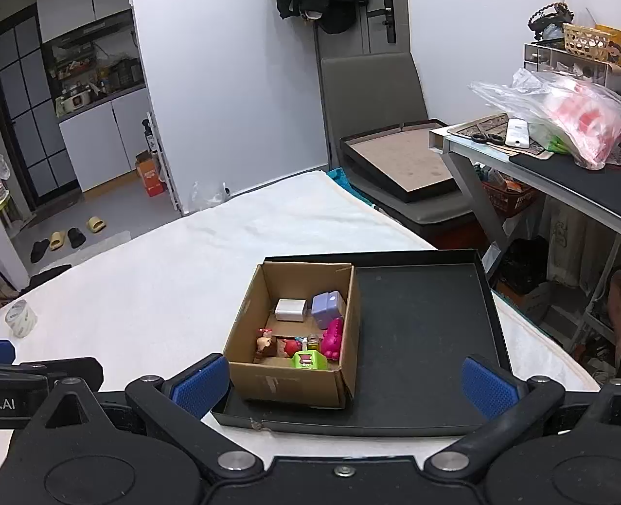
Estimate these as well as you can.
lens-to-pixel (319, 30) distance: 1.6 m.
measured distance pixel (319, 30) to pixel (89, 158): 2.0 m.
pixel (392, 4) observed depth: 1.1 m.
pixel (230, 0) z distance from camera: 1.4 m.
